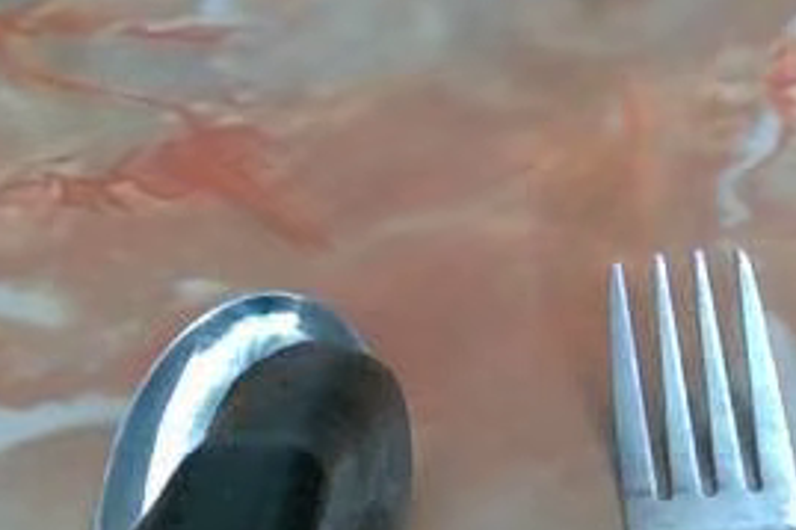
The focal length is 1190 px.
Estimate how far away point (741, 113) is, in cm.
22.3
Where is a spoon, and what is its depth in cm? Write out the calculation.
Location: (238, 333)
Edges: (104, 482), (316, 303)
Span in the image = √((316 − 104)² + (482 − 303)²) = 277 px
Actual span ≈ 3.8 cm
Depth = focal length × actual span ÷ span in the image = 1190 × 3.8 ÷ 277 = 16.3 cm
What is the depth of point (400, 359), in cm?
18.8
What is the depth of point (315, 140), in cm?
23.2
